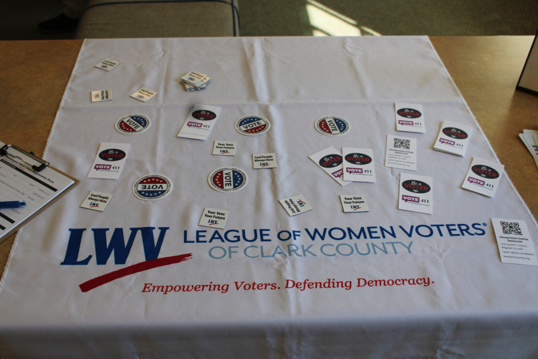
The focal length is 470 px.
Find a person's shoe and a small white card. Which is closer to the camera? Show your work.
Person's shoe: pixel (58, 24), depth ≈ 171.7 cm
Small white card: pixel (483, 177), depth ≈ 72.9 cm
Depths: 72.9 < 171.7
Closer to the camera: small white card
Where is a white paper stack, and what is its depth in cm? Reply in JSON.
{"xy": [199, 121], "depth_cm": 80.5}
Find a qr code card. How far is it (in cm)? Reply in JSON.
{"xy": [401, 152], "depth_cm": 76.1}
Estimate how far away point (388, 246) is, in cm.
64.7
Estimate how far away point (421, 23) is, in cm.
183.3
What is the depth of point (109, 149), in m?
0.755
